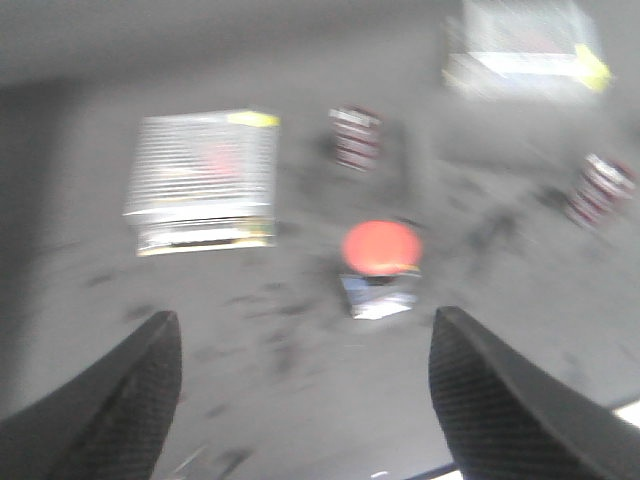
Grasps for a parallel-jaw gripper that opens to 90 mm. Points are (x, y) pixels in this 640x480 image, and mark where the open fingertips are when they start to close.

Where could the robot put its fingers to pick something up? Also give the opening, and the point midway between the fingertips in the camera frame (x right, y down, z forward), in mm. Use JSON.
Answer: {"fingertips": [[554, 193], [638, 203]], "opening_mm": 59, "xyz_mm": [222, -15, 384]}

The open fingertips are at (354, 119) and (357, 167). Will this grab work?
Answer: Yes

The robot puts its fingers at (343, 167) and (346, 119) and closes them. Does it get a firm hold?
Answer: Yes

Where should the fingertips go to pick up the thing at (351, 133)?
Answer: [[325, 137], [383, 145]]

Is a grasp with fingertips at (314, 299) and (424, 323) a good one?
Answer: No

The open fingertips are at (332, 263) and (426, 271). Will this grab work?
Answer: Yes

